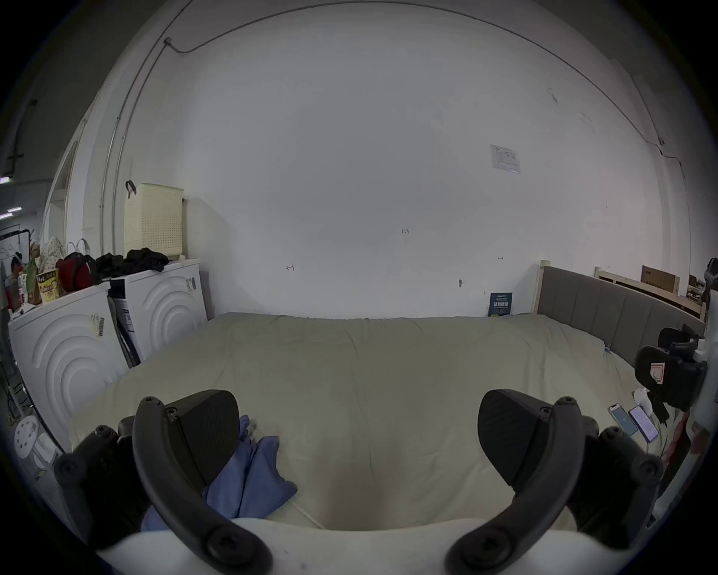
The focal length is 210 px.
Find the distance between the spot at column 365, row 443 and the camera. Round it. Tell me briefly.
15 inches, roughly.
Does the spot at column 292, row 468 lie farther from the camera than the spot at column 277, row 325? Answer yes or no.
No
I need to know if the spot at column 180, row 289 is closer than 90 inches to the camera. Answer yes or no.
Yes
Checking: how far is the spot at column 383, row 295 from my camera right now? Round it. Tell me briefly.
Roughly 47 inches from the viewpoint.
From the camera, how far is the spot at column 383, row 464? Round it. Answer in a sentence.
It's 13 inches away.
